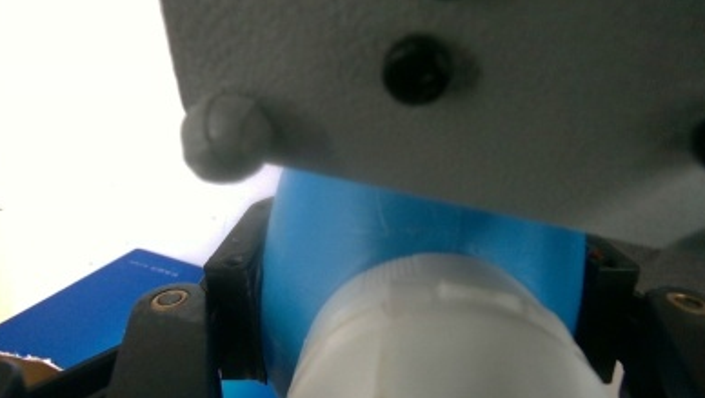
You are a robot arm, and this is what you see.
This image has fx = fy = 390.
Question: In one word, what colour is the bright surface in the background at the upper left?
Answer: White

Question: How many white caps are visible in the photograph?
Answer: There is one white cap visible.

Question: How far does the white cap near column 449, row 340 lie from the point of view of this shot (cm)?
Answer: 5.1 cm

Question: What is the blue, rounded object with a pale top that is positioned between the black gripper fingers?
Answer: It appears to be a blue bottle with a white cap.

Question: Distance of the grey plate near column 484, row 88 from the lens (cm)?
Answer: 3.9 cm

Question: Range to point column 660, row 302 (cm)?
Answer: 6.7 cm

